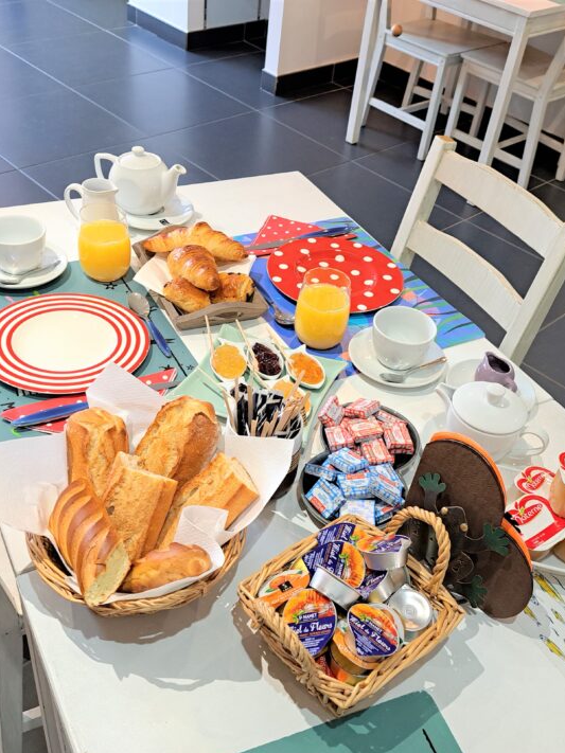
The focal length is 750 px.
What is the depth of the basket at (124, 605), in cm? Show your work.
Edge pixels: (29, 557), (242, 553)
True span ~ 21.0 cm
Span in pixels = sqrt((242 - 29)**2 + (557 - 553)**2) = 213 px
Depth = focal length * true span / span in pixels = 750 * 21.0 / 213 = 73.9 cm
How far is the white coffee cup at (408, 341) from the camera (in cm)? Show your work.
Edge pixels: (371, 332), (437, 332)
True span ~ 9.0 cm
Span in pixels = 437 - 371 = 66 px
Depth = focal length * true span / span in pixels = 750 * 9.0 / 66 = 102.3 cm
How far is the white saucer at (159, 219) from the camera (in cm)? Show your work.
Edge pixels: (129, 227), (192, 203)
True span ~ 11.4 cm
Span in pixels = sqrt((192 - 129)**2 + (227 - 203)**2) = 67 px
Depth = focal length * true span / span in pixels = 750 * 11.4 / 67 = 127.6 cm
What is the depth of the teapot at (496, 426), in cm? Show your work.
Edge pixels: (451, 393), (545, 450)
True span ~ 13.3 cm
Span in pixels = sqrt((545 - 451)**2 + (450 - 393)**2) = 110 px
Depth = focal length * true span / span in pixels = 750 * 13.3 / 110 = 90.7 cm
